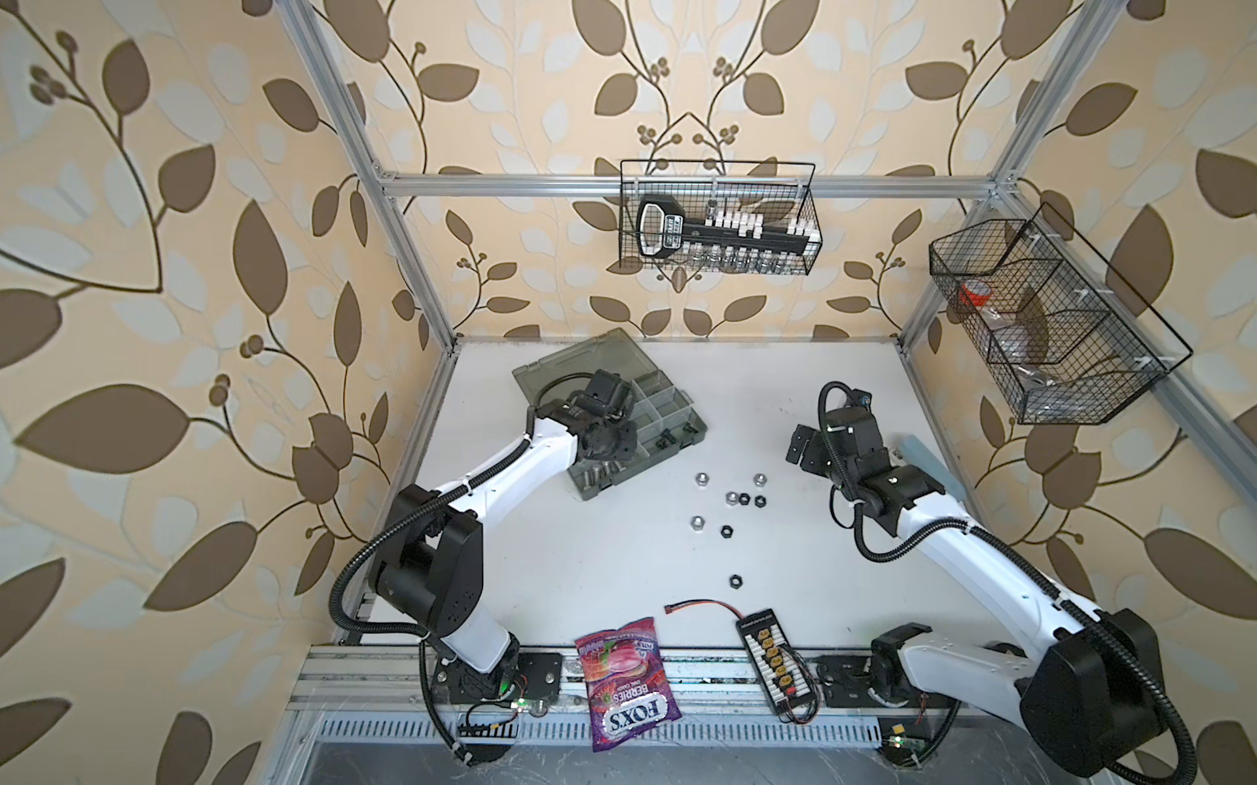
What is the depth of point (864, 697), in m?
0.737
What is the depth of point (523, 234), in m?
1.033
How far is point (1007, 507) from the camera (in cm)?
93.8
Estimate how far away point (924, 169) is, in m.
0.920
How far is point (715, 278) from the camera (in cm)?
112.3
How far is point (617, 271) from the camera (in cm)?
110.6
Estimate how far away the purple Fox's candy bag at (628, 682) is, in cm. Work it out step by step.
Real size: about 12.2 cm
Edge pixels: (589, 692), (668, 671)
Size in the image = sqrt((668 - 589)^2 + (692 - 671)^2) = 82 px
Focal length: about 480 px
Depth = focal length * real size / size in the image = 480 * 12.2 / 82 = 71.4 cm
